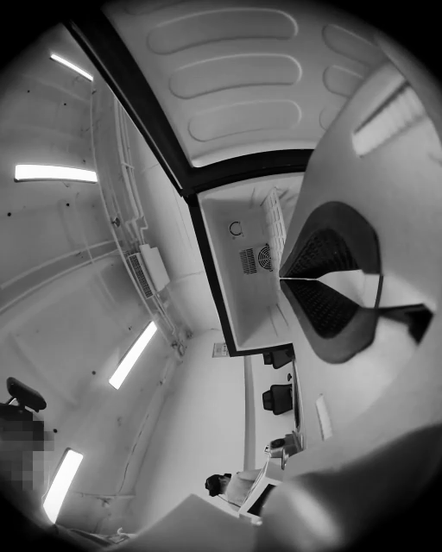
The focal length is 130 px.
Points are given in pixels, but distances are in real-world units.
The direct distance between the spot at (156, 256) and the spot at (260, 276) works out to 2.78 m.
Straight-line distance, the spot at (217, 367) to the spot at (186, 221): 3.36 m.
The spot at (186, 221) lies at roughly 2.63 m from the camera.
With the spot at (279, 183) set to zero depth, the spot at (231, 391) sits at 1.88 m.
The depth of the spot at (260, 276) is 0.46 m.
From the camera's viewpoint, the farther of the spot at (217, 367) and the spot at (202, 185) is the spot at (217, 367).
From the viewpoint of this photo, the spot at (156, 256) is 2.73 m away.
